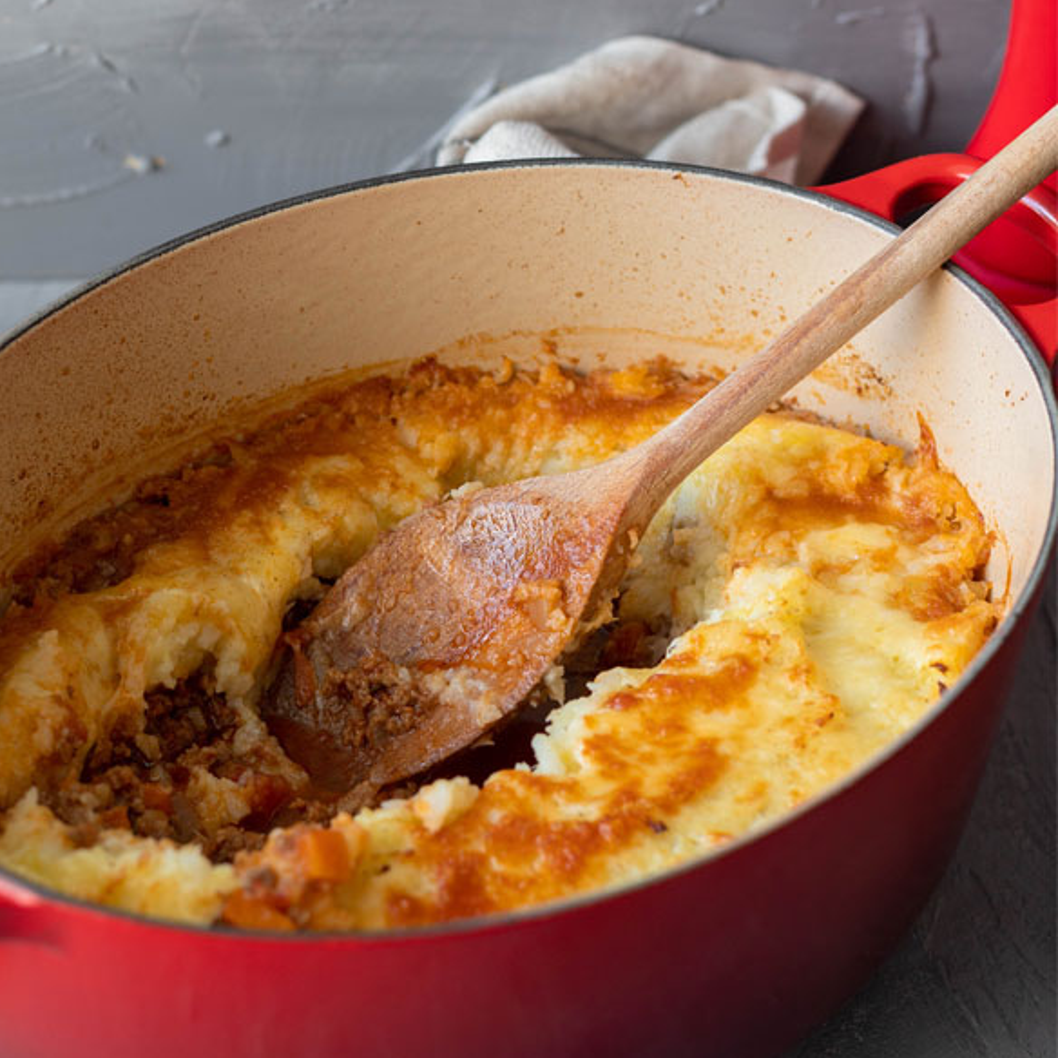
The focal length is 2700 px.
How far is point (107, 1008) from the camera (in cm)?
51.8
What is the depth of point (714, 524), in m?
0.68
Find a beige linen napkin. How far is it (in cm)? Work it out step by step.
Pixel: (663, 113)
Endpoints: (457, 116), (859, 113)
Size in pixels = √((859 − 457)² + (116 − 113)²) = 402 px
Actual size ≈ 12.3 cm
Depth = focal length × actual size ÷ size in pixels = 2700 × 12.3 ÷ 402 = 82.6 cm
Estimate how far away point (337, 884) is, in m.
0.56
